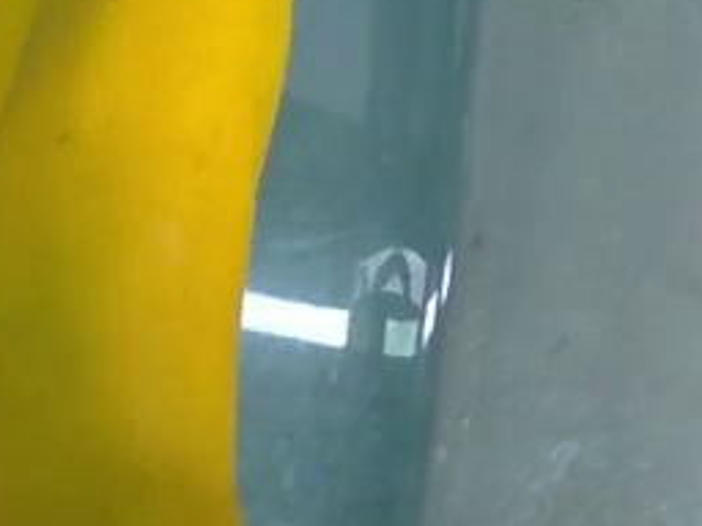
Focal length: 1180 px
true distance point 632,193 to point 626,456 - 2.2 inches
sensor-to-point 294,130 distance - 8.6 inches
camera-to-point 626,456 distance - 10.1 inches
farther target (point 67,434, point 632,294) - point 632,294
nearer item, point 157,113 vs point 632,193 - point 157,113
